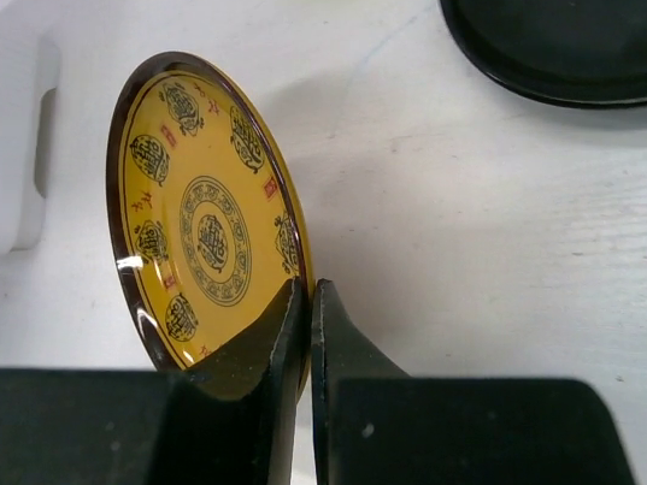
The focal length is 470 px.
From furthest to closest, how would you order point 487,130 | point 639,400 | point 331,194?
point 331,194 > point 487,130 > point 639,400

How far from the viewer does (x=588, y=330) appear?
0.537 feet

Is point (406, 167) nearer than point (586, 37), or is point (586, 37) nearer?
point (586, 37)

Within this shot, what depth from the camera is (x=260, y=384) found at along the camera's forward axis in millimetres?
69

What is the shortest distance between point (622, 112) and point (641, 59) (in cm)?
1.8

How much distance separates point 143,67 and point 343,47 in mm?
108

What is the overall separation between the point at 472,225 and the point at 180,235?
12.7cm

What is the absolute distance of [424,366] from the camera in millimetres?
201

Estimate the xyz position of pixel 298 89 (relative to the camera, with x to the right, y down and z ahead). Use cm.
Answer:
(-1.4, -8.7, 26.7)

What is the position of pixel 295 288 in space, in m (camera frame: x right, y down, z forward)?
(-0.008, 0.013, 0.132)

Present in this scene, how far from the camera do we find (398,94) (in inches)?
8.82

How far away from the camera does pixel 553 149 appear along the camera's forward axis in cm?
17.7

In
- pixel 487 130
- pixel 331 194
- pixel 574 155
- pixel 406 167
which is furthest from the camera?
pixel 331 194

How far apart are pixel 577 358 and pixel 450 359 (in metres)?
0.049

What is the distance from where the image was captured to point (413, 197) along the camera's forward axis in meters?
0.213

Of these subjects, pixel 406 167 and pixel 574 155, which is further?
pixel 406 167

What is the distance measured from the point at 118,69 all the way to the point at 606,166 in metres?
0.390

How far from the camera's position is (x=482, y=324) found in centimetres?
18.7

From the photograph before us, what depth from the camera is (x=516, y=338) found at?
179mm

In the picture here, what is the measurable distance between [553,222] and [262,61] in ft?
0.649

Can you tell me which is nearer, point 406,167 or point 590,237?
point 590,237

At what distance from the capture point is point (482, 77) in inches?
7.82

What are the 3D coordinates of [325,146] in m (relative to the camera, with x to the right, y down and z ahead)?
(0.001, -0.051, 0.249)
